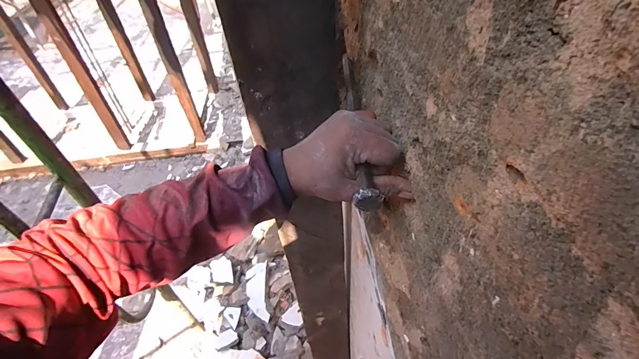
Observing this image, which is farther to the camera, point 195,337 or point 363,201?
point 195,337

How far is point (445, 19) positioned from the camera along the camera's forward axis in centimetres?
20.6

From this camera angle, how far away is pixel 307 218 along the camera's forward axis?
0.578 meters

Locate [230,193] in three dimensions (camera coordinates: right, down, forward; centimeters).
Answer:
(-8.4, 1.3, 32.2)

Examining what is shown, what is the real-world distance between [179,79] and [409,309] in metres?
1.850

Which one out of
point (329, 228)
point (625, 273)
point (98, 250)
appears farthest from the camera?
point (329, 228)

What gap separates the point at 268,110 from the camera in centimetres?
41.9

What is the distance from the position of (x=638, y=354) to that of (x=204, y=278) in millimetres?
1622

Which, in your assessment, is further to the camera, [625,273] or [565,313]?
[565,313]

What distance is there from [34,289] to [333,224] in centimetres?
42.0

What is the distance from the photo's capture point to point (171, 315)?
56.21 inches

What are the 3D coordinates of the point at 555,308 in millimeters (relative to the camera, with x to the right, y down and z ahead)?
(101, 55, 144)

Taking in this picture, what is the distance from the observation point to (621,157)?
4.28 inches

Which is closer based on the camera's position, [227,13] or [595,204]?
[595,204]

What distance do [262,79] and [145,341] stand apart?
140.9cm

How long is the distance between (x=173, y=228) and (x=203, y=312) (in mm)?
1278

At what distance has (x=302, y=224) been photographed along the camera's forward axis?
23.11 inches

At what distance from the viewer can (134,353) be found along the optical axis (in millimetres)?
1352

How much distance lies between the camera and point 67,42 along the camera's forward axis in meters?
1.710

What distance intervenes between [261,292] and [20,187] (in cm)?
170.6

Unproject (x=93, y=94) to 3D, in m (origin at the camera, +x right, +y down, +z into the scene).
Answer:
(-1.263, -0.475, 1.895)

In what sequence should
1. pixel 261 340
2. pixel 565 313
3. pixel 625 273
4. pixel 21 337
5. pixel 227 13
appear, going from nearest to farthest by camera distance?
1. pixel 625 273
2. pixel 565 313
3. pixel 21 337
4. pixel 227 13
5. pixel 261 340

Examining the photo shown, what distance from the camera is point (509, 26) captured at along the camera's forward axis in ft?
0.497
